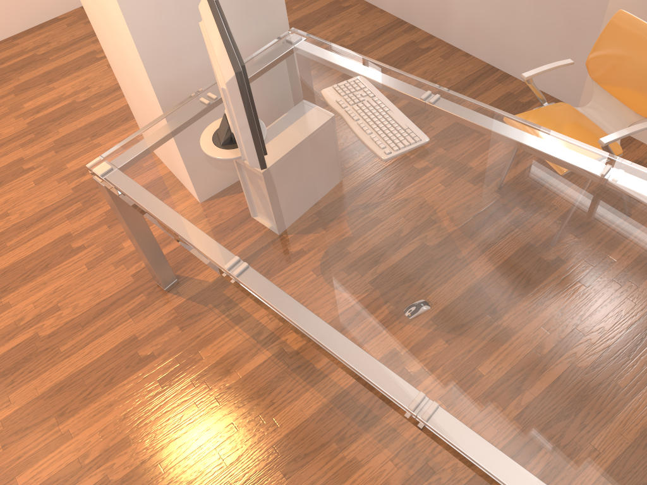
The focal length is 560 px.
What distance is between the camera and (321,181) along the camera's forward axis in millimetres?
1849

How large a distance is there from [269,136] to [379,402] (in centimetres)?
108

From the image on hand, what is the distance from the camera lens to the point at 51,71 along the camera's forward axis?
3911mm

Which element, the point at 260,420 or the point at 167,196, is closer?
the point at 167,196

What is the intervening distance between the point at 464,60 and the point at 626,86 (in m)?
1.39

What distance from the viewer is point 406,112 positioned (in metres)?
2.02

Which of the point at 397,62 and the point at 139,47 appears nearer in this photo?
the point at 139,47

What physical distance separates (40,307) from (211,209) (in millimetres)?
1292

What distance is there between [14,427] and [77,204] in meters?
1.23

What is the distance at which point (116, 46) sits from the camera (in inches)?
97.2

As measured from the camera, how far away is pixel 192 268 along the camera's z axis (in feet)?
8.68

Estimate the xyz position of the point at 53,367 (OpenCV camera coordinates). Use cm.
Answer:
(-115, 53, 239)

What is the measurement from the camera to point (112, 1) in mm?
2101

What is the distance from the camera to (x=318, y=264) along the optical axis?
1.63 meters

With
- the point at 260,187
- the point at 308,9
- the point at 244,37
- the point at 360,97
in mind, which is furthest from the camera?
the point at 308,9

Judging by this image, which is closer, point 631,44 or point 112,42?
point 631,44

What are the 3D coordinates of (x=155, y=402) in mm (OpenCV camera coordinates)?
(-668, 638, 2232)

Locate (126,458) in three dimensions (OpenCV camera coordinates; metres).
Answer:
(-0.74, 0.81, 2.10)

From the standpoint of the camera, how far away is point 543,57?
3.05 m

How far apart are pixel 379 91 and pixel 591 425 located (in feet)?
4.44

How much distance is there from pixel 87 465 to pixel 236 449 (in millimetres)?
569

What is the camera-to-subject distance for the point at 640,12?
98.0 inches

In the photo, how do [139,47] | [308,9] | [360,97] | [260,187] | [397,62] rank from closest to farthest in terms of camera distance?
1. [260,187]
2. [360,97]
3. [139,47]
4. [397,62]
5. [308,9]
